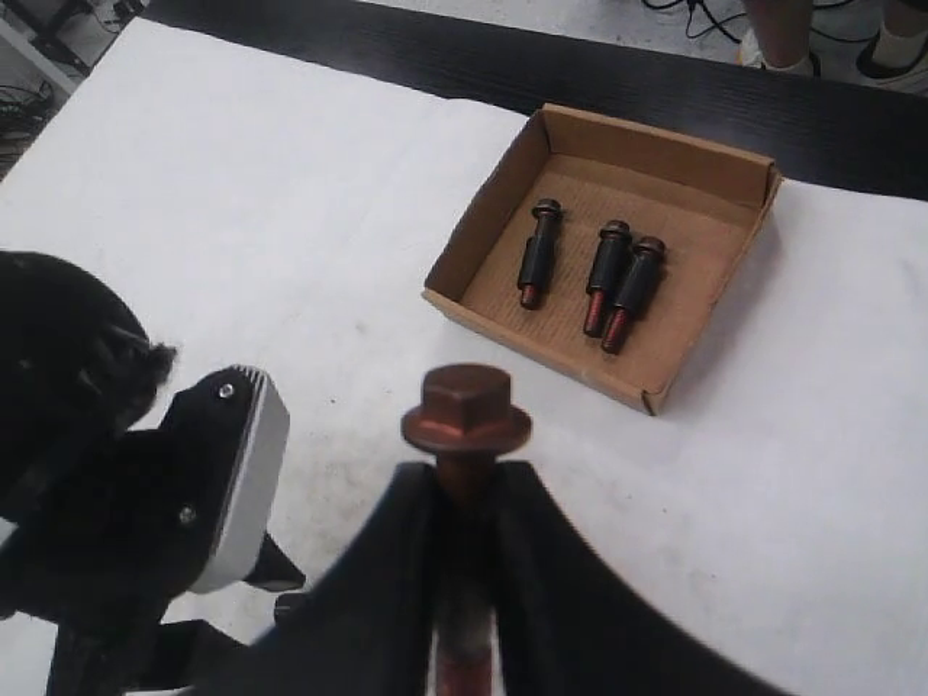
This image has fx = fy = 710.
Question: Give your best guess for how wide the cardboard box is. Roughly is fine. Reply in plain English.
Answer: The physical width of the cardboard box comes out to 16 cm.

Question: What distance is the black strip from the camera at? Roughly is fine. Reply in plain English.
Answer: The z-distance from the camera to the black strip is 58 cm.

